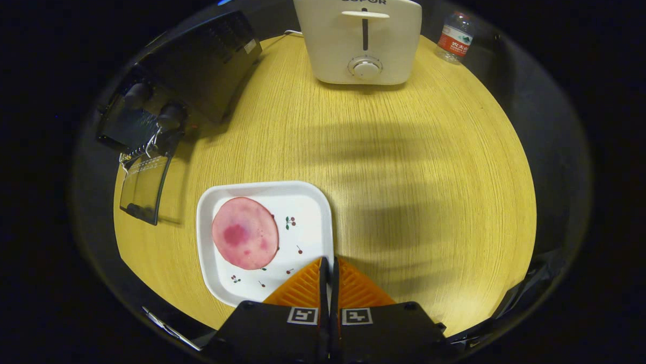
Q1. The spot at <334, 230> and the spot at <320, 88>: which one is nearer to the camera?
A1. The spot at <334, 230>

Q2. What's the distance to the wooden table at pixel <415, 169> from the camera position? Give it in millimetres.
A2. 141 millimeters

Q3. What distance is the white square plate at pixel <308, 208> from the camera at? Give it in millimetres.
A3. 150 millimeters

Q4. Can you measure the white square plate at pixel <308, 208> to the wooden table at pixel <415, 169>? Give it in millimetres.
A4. 105 millimeters

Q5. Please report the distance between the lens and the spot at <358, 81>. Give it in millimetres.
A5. 178 millimeters

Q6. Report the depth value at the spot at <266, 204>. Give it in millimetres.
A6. 156 millimeters

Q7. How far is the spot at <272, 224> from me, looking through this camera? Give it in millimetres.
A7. 148 millimeters

